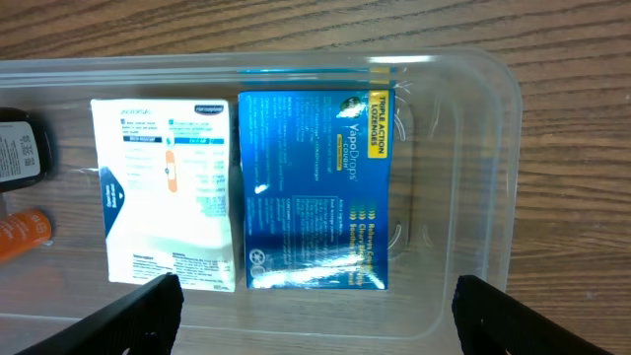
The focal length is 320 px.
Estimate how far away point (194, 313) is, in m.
0.242
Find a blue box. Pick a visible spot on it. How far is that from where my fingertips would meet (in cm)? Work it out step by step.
Where the fingertips would meet: pixel (311, 293), depth: about 9.5 cm
Blue box: pixel (316, 133), depth: about 16.6 cm
Forward = object depth - fingertip depth = 16.6 - 9.5 = 7.1 cm
Right of the fingertips: about 0.2 cm
Down from the fingertips: about -5.7 cm
Straight-line distance = sqrt(forward^2 + right^2 + down^2) = sqrt(7.1^2 + 0.2^2 + (-5.7)^2) = 9.1 cm
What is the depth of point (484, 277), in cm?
21.1
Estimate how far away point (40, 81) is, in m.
0.217
